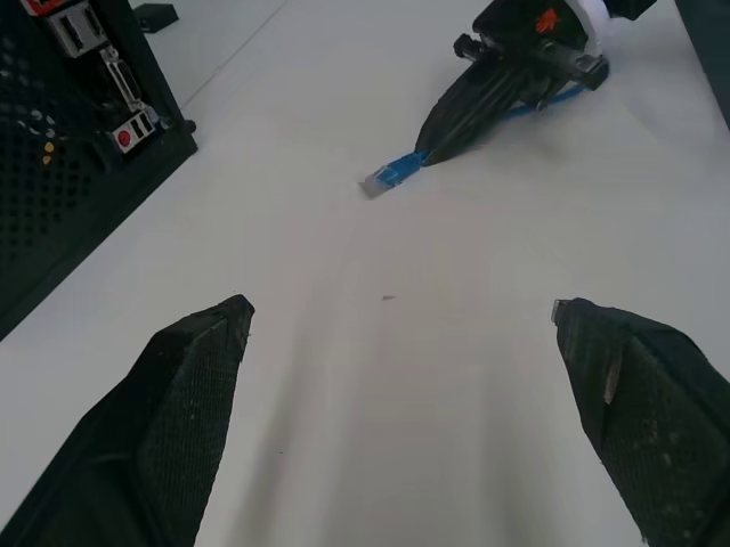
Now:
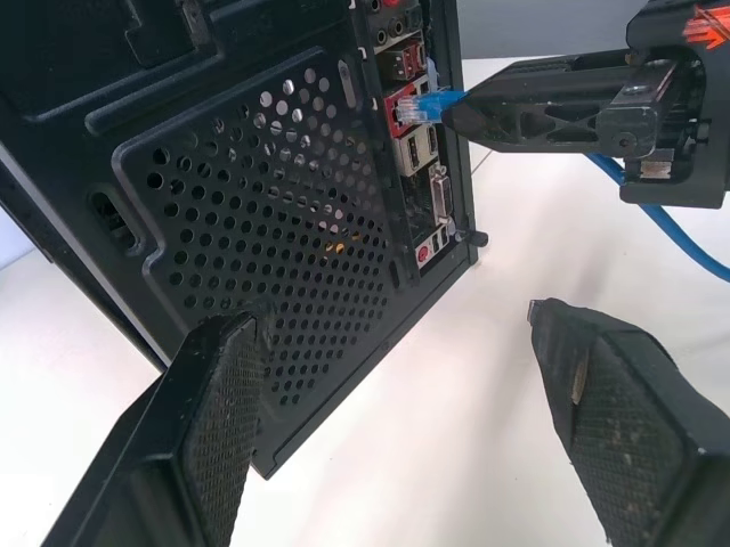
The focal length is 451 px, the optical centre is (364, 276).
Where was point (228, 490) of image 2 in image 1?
on the gripper
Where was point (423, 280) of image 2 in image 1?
[132, 165]
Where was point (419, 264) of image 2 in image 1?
[123, 149]
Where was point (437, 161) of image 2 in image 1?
[109, 45]
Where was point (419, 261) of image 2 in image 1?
[122, 145]
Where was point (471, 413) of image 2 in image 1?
[179, 258]
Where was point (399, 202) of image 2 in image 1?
[68, 81]
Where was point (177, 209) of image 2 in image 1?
out of view
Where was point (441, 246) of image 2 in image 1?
[146, 133]
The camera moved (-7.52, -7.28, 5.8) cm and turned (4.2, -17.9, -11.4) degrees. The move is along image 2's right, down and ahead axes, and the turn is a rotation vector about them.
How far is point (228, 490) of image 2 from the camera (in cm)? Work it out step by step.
Match in image 1: it moves with the camera, so can't triangulate
Depth ~ 7.3 cm
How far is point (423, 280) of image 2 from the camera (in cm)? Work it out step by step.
Match in image 1: (132, 165)
Lens distortion: small
Corrected for the turn = (132, 165) rotated by (-4.2, 17.9, 11.4) degrees = (311, 182)
Parallax in x = 311 - 423 = -112 px
Pixels from centre = 311 - 364 = -53 px
Depth = (focal length * move right - pixels from centre * move ahead) / parallax = (451 * (-7.52) - (-53) * 5.8) / (-112) = (-3391.52 - (-307.4)) / (-112) = -3084.12 / (-112) = 27.5 cm
